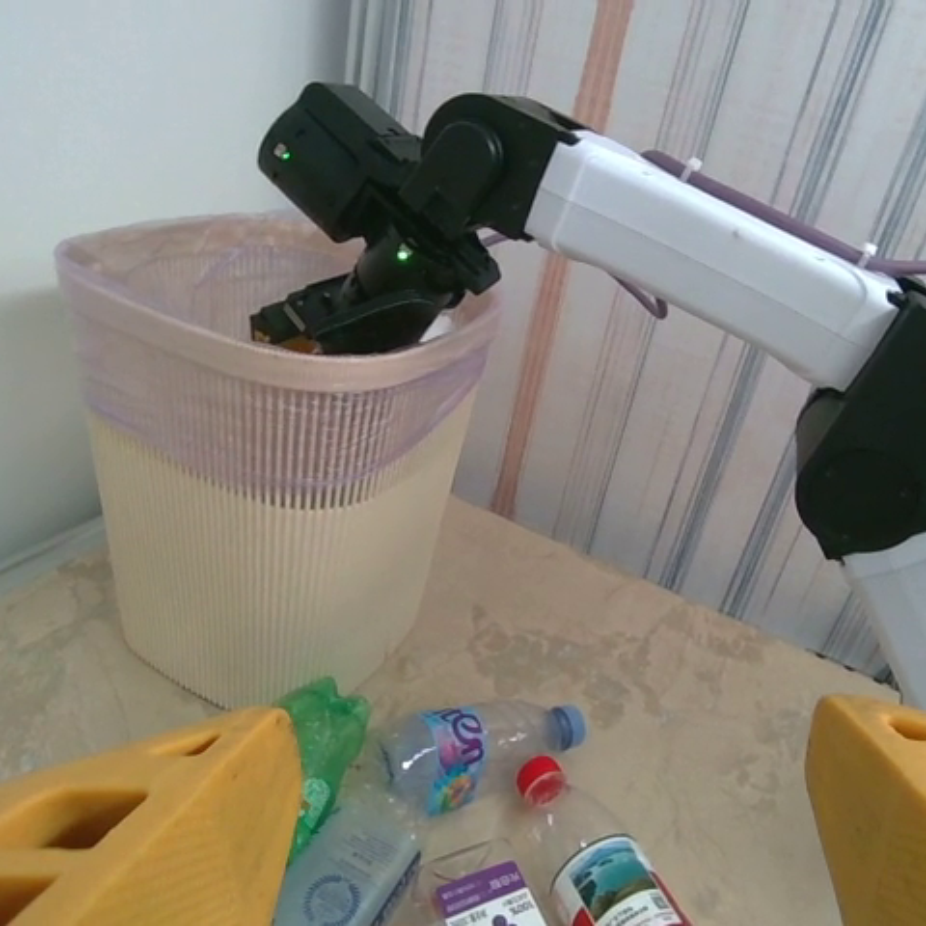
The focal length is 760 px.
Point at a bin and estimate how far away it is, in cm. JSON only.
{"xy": [261, 523], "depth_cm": 44.7}
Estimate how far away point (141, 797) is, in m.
0.070
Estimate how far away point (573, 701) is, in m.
0.631
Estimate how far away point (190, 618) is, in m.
0.512
